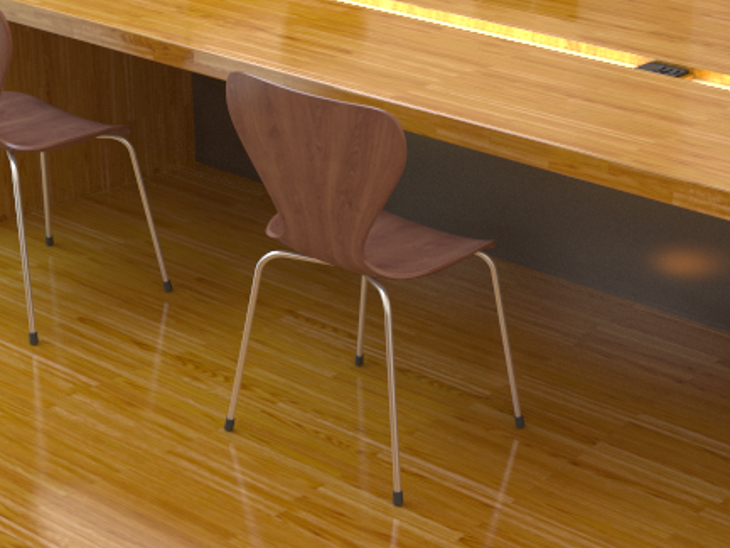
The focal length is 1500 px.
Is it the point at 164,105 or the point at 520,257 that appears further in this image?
the point at 164,105

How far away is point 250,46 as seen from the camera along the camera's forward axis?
3048 millimetres

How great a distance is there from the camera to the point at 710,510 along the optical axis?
2.56 meters

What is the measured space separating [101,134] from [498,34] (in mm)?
866

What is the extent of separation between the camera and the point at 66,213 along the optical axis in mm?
3877

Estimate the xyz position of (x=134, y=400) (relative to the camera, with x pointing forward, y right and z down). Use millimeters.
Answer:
(2952, -438, 244)

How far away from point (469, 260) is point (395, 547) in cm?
125

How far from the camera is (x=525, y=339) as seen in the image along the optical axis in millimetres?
3198

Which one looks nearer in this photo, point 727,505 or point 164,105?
point 727,505

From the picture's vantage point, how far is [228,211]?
12.8 ft

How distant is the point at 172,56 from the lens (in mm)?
3073

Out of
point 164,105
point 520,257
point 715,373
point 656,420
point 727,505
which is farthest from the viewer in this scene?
point 164,105

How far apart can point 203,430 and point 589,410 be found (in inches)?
29.0

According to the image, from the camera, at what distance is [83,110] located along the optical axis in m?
3.92

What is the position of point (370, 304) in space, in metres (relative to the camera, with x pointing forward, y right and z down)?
(3.37, 0.01, 0.07)

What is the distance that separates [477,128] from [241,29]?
0.77 meters

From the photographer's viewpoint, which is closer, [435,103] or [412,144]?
[435,103]

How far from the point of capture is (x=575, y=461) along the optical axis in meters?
2.72

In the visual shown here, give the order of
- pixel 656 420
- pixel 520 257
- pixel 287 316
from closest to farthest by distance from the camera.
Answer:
pixel 656 420, pixel 287 316, pixel 520 257

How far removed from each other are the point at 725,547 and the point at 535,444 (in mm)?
457

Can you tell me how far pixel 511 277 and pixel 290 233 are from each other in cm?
101

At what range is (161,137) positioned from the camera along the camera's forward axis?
13.6ft

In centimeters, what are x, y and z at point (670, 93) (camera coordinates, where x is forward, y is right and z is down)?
(279, 58, -34)
